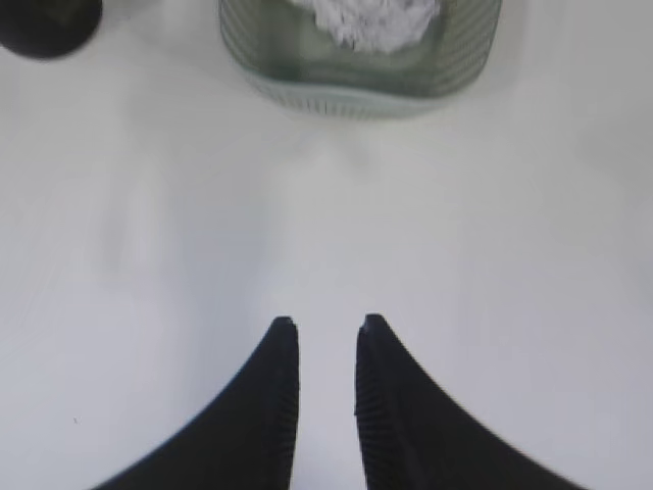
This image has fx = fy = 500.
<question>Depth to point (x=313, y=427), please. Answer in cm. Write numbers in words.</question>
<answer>thirty-four centimetres</answer>
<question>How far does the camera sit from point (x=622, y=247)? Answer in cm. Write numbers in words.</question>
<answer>thirty-five centimetres</answer>
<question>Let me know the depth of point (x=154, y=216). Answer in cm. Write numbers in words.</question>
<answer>thirty-four centimetres</answer>
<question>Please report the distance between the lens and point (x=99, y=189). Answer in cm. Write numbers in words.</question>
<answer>thirty-five centimetres</answer>
